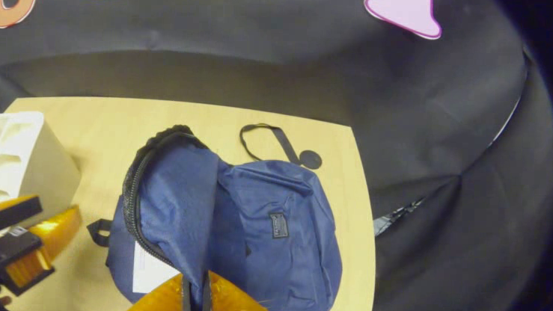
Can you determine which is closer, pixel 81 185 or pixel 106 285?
pixel 106 285

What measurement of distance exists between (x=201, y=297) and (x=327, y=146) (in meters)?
0.532

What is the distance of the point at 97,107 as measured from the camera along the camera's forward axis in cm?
52.2

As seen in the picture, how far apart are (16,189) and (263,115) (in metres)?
0.568

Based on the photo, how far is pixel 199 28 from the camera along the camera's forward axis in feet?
1.313

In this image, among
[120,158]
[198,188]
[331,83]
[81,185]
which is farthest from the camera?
[331,83]

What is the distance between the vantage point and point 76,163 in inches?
15.69

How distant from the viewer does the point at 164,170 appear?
5.99 inches

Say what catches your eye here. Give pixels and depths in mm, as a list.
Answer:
- schoolbag (243, 233): 366 mm

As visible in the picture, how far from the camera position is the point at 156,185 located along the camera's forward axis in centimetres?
14.2

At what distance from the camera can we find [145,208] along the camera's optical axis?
0.131 meters

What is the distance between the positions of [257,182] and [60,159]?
37.0 cm

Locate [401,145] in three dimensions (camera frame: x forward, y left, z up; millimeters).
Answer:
(629, -368, 39)

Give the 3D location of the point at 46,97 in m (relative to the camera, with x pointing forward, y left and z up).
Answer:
(0.501, 0.730, 0.252)

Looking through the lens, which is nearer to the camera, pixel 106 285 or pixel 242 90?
pixel 106 285

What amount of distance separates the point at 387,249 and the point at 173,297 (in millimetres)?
1065

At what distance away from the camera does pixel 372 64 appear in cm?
45.1

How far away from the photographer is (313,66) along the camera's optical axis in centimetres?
47.8
